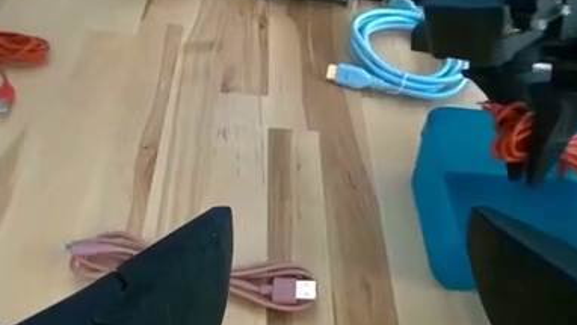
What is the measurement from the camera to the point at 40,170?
14.55 inches

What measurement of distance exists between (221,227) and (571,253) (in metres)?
0.062

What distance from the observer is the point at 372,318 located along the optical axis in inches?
12.75

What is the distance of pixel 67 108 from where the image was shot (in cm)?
41.2

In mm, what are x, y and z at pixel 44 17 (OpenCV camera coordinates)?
(-238, -142, 483)

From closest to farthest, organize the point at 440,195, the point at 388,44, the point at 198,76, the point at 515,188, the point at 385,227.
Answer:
the point at 440,195 → the point at 385,227 → the point at 515,188 → the point at 198,76 → the point at 388,44

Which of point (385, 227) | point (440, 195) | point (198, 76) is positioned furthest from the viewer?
point (198, 76)

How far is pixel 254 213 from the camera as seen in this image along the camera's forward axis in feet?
1.201

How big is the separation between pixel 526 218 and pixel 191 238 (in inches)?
14.34

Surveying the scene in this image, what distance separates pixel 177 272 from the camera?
0.075 m

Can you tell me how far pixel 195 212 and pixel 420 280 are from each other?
0.552 ft

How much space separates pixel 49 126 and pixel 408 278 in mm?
302

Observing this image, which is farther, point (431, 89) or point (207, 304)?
point (431, 89)

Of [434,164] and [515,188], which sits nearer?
[434,164]

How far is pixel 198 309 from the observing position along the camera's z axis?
0.276 ft

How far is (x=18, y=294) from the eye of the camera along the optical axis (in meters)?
0.310

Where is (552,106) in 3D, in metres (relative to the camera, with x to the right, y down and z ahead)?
(0.150, -0.032, 0.270)

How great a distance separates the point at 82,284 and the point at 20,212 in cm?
7.5

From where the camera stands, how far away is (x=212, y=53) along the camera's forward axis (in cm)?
47.8

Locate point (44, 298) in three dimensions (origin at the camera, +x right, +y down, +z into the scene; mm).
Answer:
(-149, 83, 310)

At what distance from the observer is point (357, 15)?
1.808 ft

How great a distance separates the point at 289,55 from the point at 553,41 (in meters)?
0.279

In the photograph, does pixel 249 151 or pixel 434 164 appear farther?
pixel 249 151
